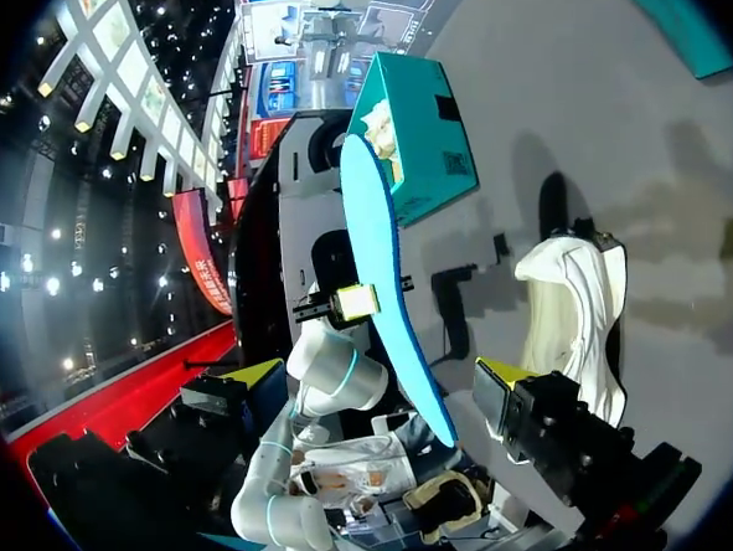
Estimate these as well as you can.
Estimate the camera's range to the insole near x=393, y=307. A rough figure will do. 17cm
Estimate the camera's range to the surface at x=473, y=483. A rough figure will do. 130cm
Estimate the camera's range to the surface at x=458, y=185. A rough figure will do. 40cm
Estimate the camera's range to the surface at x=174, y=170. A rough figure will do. 472cm
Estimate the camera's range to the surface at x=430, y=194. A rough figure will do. 44cm
